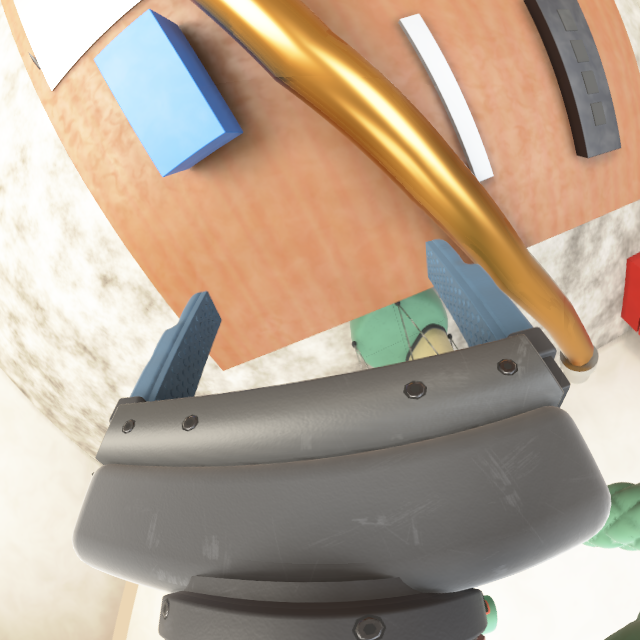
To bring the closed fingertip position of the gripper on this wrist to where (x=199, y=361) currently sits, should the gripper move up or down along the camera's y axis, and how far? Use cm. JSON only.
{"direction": "down", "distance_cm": 3.7}

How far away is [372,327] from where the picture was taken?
1.51m

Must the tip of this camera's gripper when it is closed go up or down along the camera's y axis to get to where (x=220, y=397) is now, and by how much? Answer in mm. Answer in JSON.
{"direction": "down", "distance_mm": 37}

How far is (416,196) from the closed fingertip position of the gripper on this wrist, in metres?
0.36

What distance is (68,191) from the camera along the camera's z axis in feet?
4.25

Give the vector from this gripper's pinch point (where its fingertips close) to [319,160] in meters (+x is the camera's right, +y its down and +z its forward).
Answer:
(0.001, -0.269, 0.359)

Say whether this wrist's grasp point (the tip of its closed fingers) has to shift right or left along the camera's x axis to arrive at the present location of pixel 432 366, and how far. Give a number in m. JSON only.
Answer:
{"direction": "right", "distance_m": 0.026}

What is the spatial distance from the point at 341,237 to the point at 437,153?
264 mm

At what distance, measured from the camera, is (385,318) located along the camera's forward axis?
1.48 meters

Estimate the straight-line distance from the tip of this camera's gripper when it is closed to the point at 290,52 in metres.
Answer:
0.34

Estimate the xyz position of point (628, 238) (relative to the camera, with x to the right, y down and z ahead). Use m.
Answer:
(2.126, -0.562, 1.330)

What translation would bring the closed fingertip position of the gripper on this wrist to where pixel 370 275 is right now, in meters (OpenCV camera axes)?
(0.107, -0.074, 0.486)

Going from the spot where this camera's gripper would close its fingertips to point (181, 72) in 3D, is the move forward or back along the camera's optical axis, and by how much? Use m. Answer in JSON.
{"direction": "forward", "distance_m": 0.177}

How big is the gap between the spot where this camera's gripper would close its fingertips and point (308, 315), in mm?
544

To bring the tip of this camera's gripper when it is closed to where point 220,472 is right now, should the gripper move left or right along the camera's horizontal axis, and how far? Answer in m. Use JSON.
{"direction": "left", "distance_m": 0.017}

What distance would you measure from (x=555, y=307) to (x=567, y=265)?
137.2 centimetres

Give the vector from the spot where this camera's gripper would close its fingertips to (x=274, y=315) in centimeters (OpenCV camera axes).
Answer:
(-10.1, 0.9, 54.6)

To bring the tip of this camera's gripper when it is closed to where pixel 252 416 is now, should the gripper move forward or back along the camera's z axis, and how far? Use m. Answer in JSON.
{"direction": "back", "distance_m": 0.088}

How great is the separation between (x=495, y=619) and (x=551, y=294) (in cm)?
79.4

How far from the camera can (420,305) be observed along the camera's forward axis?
1437 millimetres
